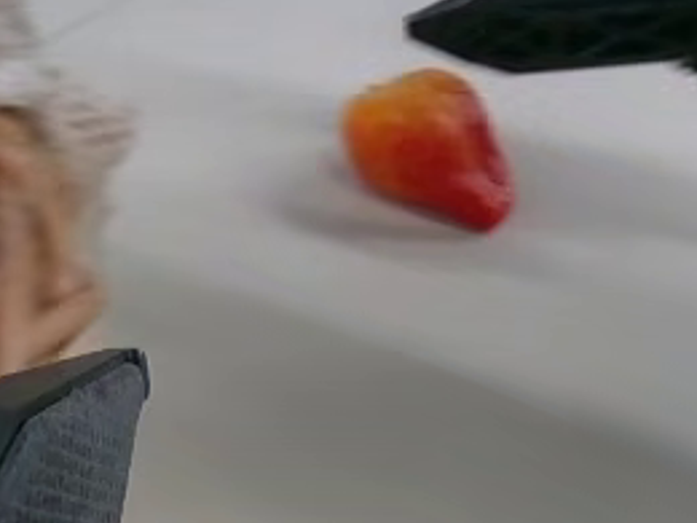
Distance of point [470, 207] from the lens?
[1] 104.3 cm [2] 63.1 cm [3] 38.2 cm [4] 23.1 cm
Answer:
3
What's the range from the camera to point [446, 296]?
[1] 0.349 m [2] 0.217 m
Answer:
1
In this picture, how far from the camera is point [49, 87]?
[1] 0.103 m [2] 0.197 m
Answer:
2
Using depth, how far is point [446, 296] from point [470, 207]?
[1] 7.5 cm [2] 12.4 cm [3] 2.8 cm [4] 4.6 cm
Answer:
4
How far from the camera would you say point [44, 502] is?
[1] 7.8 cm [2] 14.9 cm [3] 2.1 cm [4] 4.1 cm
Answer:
1
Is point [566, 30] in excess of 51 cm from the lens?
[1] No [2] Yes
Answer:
1
